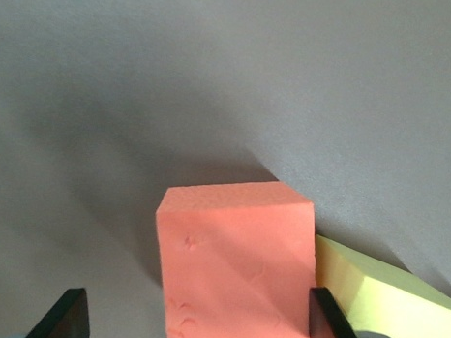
lateral move to align with the orange block located at (237, 241): Right 0.6 in
the yellow block located at (383, 299) left-right relation to gripper: Right
Camera frame vertical offset sign from the tool axis for the orange block located at (237, 241): Up
